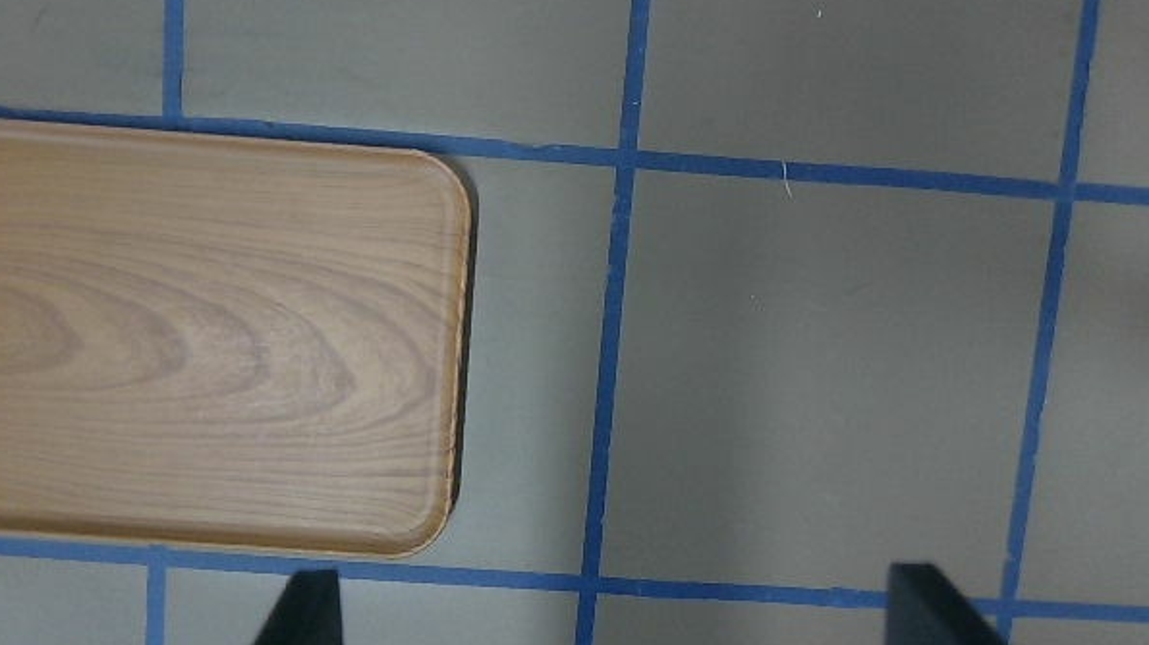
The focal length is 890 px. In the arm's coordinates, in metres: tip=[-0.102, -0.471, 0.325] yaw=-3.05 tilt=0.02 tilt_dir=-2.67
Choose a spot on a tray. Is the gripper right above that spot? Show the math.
Tray: pixel (188, 344)
Going straight down, the gripper lands at: (550, 312)
Error right in the image ≈ -0.198 m
Error up in the image ≈ -0.015 m
Image right, in the arm's axes = (cos(yaw), sin(yaw)) = (cos(-3.05), sin(-3.05)) = (-0.996, -0.091)
Image up, in the arm's axes = (-sin(yaw), cos(yaw)) = (0.091, -0.996)
Move = error right × image right + error up × image up = -0.198 × (-0.996, -0.091) + (-0.015) × (0.091, -0.996) = (0.196, 0.033) m
New position = tip + move = (-0.102, -0.471) + (0.196, 0.033) = (0.094, -0.438) m
Distance to move = √(0.196² + 0.033²) = 0.199 m
Lined up (within 0.02 m)? 0.199 ≥ 0.02, so no
